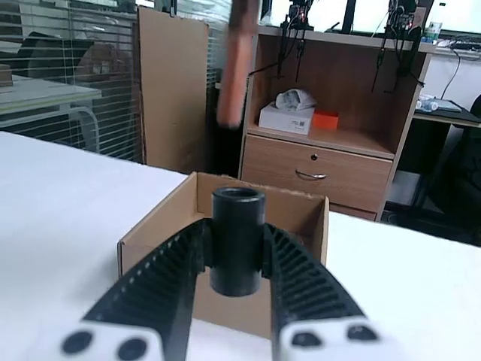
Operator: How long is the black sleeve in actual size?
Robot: about 0.039 metres
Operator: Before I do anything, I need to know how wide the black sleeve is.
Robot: about 0.018 metres
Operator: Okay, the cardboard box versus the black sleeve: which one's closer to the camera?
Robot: the black sleeve
